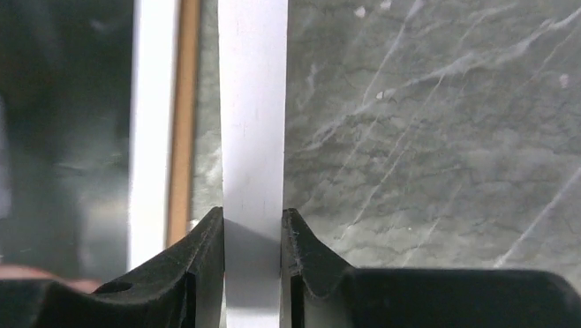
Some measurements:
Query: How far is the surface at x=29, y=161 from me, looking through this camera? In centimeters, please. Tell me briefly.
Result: The depth of the surface at x=29, y=161 is 16.5 cm.
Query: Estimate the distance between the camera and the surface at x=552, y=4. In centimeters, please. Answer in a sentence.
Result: The distance from the camera to the surface at x=552, y=4 is 16.2 cm.
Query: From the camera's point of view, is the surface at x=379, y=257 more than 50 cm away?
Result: no
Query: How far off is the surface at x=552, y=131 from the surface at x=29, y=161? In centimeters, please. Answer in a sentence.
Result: Between the surface at x=29, y=161 and the surface at x=552, y=131, the distance is 23.5 cm.
